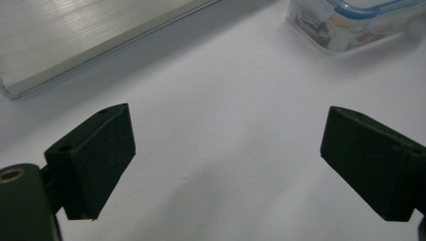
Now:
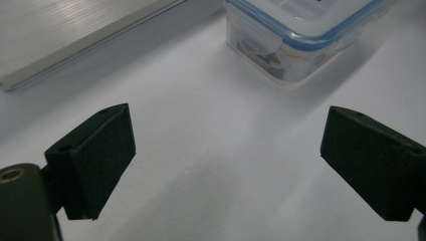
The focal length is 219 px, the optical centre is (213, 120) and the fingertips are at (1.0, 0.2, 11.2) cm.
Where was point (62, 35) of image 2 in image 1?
[68, 47]
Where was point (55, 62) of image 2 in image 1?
[61, 72]
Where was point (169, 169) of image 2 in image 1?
[167, 178]
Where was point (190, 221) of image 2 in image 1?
[186, 229]
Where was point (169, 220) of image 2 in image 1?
[166, 228]
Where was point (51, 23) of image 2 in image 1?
[58, 35]
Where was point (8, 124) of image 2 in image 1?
[13, 130]
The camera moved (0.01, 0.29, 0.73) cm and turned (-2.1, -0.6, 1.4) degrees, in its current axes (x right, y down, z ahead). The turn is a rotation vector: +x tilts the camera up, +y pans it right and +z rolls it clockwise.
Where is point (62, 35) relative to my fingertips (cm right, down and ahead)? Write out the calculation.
In image 1: (68, 47)
Lens distortion: small
Without the rotation = (68, 47) rotated by (2.1, 0.6, -1.4) degrees = (68, 42)
Disparity in y = 42 - 35 = 7 px, too small to triangulate
Depth by eye: about 18.7 cm
Right of the camera: about -13.0 cm
Down from the camera: about -7.4 cm
From the fingertips = (right, down, depth) - fingertips = (-13.0, -7.4, 18.7) - (1.0, 0.2, 11.2) = (-14.0, -7.6, 7.5) cm
Would closing now pinch that exact spot? no
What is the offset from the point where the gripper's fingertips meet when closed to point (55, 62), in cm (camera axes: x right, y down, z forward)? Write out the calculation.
In image 1: (61, 72)
Lens distortion: small
Without the rotation = (61, 72) rotated by (2.1, 0.6, -1.4) degrees = (62, 68)
Disparity in x = 62 - 55 = 7 px, too small to triangulate
Depth by eye: about 18.1 cm
Right of the camera: about -13.2 cm
Down from the camera: about -4.9 cm
From the fingertips = (right, down, depth) - fingertips = (-13.2, -4.9, 18.1) - (1.0, 0.2, 11.2) = (-14.2, -5.1, 6.9) cm
Would closing now pinch that exact spot? no
